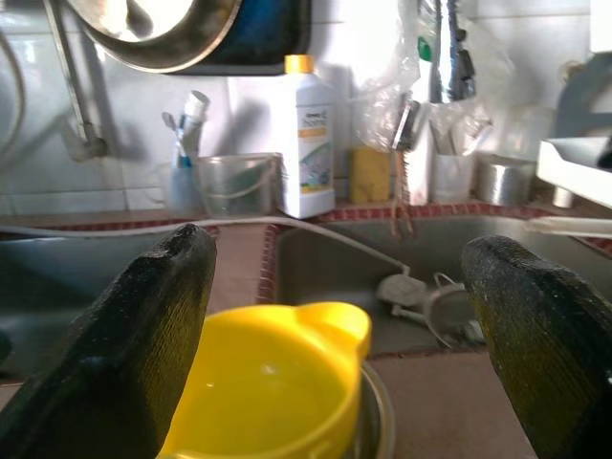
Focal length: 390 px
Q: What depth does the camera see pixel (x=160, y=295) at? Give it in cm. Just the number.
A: 6.7
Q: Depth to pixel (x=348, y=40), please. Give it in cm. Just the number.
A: 58.8
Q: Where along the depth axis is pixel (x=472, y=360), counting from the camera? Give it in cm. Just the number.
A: 27.8
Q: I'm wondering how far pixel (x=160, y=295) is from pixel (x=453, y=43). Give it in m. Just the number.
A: 0.438
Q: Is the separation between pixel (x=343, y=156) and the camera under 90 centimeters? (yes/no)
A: yes
